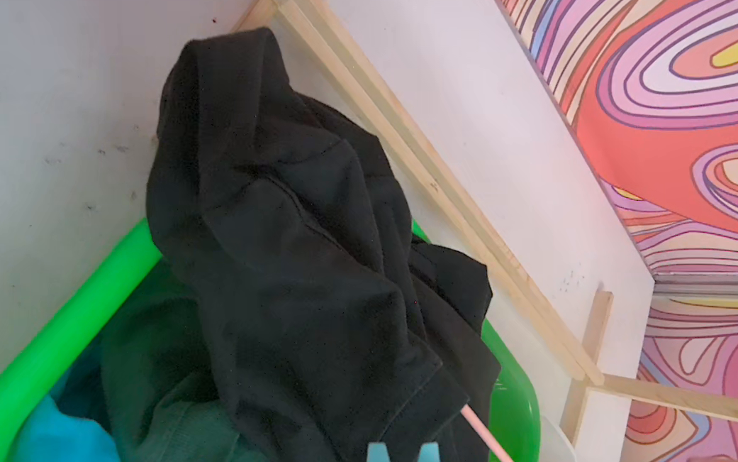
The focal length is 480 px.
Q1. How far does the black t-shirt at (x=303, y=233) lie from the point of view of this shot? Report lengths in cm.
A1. Its depth is about 20.1cm.

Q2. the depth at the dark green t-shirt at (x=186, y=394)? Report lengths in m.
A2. I'd say 0.204m.

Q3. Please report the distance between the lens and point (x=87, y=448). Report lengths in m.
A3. It's about 0.196m away.

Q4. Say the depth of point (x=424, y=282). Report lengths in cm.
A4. It's 31.2cm away.

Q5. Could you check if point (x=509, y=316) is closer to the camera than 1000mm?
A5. yes

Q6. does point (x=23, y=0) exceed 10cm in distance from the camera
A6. yes

